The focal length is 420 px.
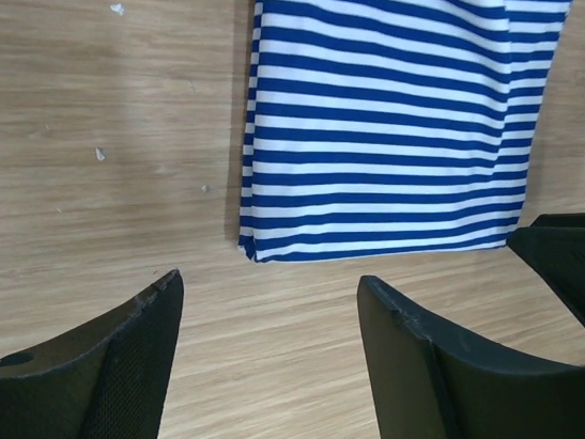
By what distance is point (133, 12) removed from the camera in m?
0.16

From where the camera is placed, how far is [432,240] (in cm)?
24.0

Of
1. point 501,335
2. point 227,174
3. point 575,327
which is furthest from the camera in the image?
point 575,327

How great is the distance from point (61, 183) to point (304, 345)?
0.15m

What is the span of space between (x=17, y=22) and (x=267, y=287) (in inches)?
5.95

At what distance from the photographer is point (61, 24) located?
5.89 inches

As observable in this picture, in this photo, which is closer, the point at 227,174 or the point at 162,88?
the point at 162,88

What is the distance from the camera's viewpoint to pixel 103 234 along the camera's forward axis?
174 mm

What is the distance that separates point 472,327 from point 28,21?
30.6cm

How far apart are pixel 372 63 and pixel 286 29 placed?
0.147 feet

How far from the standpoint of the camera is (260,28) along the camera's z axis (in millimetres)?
173

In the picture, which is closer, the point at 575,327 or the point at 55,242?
the point at 55,242

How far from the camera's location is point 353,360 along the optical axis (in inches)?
10.07

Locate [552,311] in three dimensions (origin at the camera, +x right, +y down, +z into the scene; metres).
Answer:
(0.209, 0.074, 0.338)

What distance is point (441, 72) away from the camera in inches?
8.28

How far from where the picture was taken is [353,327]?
0.25 m

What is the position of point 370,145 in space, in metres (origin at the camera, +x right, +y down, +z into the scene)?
(0.038, -0.036, 0.205)

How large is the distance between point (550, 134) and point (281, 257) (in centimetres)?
20.8

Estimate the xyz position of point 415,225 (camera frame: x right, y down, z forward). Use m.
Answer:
(0.067, 0.004, 0.230)

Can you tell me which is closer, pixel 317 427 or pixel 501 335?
pixel 317 427

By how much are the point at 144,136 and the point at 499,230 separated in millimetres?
216

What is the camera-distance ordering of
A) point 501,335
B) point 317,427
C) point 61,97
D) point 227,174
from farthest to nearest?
1. point 501,335
2. point 317,427
3. point 227,174
4. point 61,97

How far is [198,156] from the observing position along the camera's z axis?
0.18 meters
